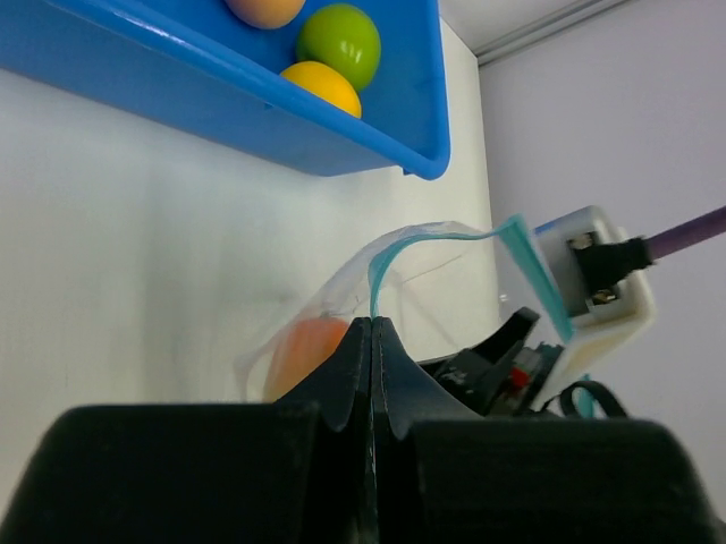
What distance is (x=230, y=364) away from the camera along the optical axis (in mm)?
337

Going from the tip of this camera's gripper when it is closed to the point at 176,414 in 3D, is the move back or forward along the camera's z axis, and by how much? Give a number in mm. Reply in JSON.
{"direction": "back", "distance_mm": 115}

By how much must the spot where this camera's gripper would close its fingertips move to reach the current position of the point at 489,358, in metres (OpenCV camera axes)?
(0.060, 0.024, 0.074)

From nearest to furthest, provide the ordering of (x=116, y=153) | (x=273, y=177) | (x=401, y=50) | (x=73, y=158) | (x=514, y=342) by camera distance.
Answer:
(x=514, y=342), (x=73, y=158), (x=116, y=153), (x=273, y=177), (x=401, y=50)

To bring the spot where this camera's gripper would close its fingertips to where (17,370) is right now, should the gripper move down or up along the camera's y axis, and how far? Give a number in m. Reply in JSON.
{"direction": "down", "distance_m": 0.033}

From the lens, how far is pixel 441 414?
0.249 ft

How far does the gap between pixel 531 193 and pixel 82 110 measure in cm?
70.0

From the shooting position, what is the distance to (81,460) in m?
0.03

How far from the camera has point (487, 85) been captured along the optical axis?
0.87m

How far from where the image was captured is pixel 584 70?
0.76 metres

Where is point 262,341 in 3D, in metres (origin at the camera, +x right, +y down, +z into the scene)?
(-0.087, 0.057, 0.364)

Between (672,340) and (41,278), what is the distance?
2.431 ft

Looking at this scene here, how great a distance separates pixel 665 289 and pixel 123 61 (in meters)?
0.72

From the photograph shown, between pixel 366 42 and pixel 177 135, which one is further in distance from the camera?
pixel 366 42

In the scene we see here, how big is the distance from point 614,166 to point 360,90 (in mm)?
495

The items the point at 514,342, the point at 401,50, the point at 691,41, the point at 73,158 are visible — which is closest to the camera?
the point at 514,342

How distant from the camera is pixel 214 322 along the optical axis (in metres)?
0.33

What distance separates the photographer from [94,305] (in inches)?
10.59

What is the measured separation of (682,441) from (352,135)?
2.090 ft

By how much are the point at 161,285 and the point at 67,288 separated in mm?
57

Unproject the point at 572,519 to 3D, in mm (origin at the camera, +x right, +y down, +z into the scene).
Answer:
(14, 17, 29)

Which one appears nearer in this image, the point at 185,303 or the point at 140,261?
the point at 140,261

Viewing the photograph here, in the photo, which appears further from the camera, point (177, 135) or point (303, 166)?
point (303, 166)

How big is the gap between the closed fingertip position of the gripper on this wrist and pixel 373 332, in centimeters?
1.7

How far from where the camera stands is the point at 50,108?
26.5 cm

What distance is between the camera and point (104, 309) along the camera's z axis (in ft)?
0.90

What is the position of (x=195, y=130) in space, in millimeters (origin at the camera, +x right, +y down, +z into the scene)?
(-129, -106, 328)
